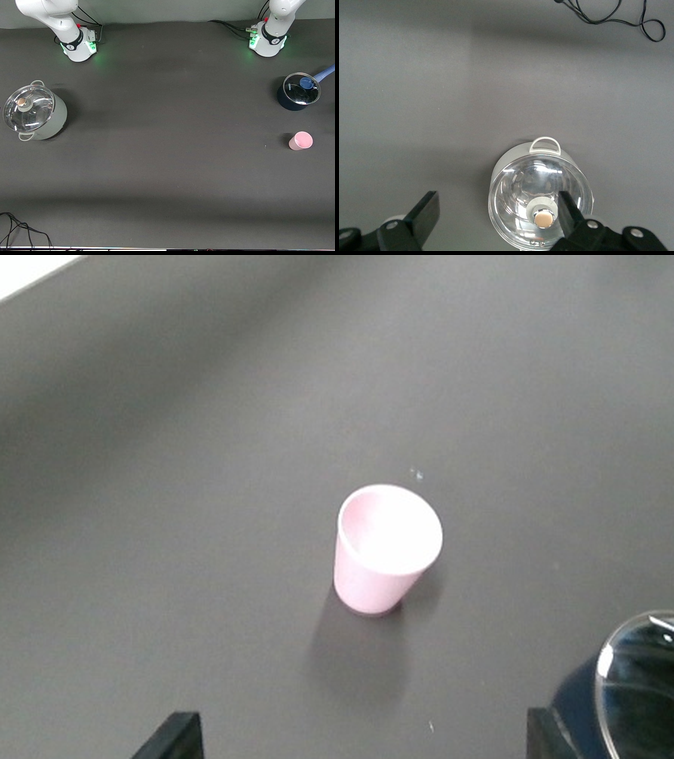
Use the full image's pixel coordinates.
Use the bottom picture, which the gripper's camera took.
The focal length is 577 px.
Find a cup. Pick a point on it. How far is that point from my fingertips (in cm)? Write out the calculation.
Where the fingertips would meet: pixel (368, 749), depth ~ 16.4 cm
Cup: pixel (386, 551), depth ~ 44.3 cm
Forward = object depth - fingertip depth = 44.3 - 16.4 = 27.9 cm
Right of the fingertips ~ -0.3 cm
Down from the fingertips ~ -4.8 cm
Straight-line distance = sqrt(forward**2 + right**2 + down**2) = sqrt(27.9**2 + (-0.3)**2 + (-4.8)**2) = 28.3 cm
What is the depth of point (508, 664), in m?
0.459
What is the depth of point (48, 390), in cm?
50.0
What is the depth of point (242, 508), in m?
0.482
